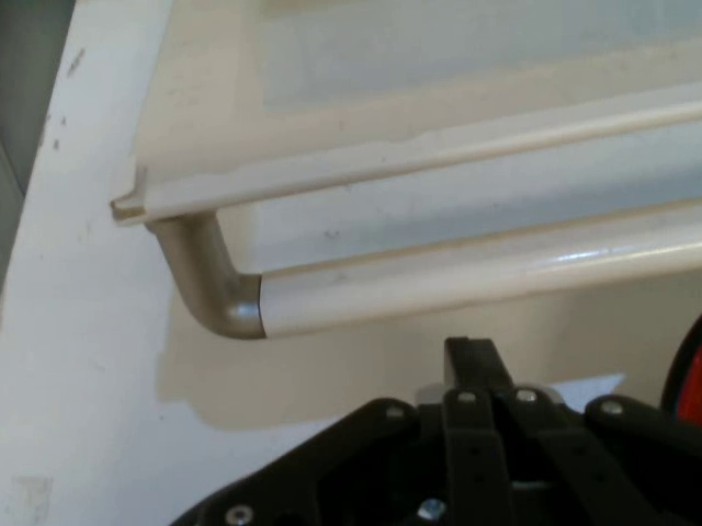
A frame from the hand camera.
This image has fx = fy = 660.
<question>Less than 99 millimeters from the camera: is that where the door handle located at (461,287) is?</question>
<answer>No.</answer>
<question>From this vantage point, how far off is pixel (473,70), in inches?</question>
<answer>13 inches.</answer>
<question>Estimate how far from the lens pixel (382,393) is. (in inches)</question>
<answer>11 inches.</answer>
